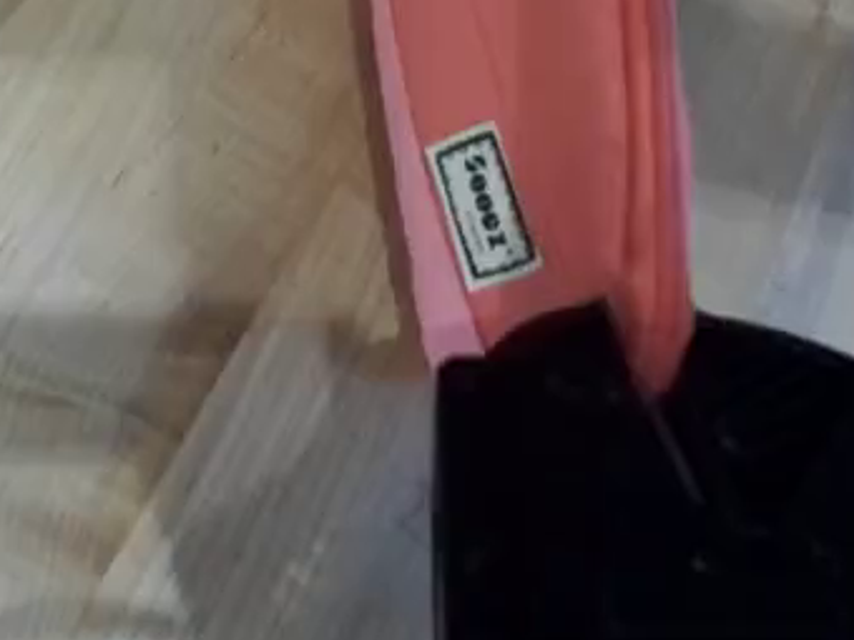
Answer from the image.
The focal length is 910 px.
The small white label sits 8 inches from the camera.
